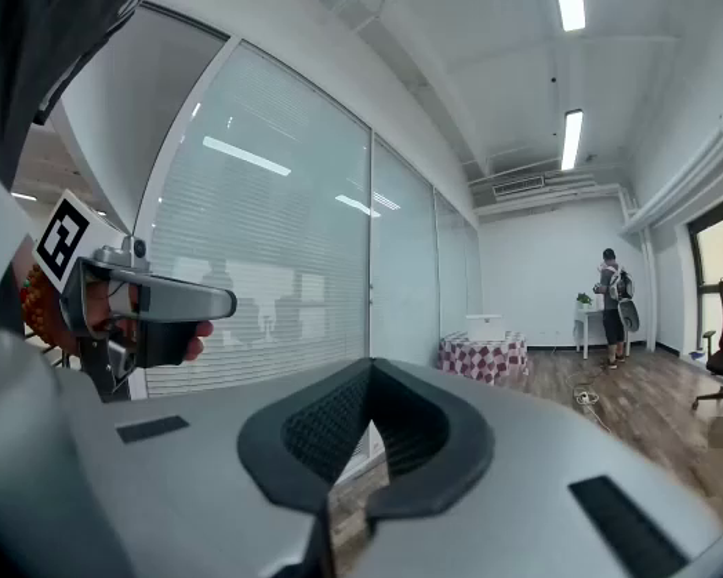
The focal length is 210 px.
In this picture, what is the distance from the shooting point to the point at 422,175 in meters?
1.896

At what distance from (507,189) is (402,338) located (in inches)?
125.31

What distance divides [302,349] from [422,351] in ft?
3.872

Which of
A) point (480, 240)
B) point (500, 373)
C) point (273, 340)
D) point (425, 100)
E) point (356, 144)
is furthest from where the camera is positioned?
point (480, 240)

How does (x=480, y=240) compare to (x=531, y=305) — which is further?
(x=480, y=240)

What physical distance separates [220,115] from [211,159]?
226 mm

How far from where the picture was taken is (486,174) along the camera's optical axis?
9.909 feet

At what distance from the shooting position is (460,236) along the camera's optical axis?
8.973ft

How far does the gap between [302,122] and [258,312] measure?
101.4cm

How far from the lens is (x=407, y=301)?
161.5cm

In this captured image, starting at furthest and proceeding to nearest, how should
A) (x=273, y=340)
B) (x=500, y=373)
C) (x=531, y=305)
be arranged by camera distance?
(x=531, y=305)
(x=500, y=373)
(x=273, y=340)

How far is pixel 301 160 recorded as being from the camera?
3.072ft

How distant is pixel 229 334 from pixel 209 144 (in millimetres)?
761

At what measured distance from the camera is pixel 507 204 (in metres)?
3.019

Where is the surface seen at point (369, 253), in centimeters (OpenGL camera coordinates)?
(4.7, 22.6, -129.9)

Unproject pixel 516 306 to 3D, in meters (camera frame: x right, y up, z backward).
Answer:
(2.885, -0.414, -3.331)

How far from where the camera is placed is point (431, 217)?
2.006 meters

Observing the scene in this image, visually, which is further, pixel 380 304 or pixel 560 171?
pixel 560 171

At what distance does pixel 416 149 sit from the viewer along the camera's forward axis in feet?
5.998

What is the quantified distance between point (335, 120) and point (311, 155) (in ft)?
1.268

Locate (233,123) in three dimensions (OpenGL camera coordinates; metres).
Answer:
(-0.580, 0.698, -0.668)

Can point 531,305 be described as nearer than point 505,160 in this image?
No

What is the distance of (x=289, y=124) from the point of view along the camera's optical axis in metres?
0.861
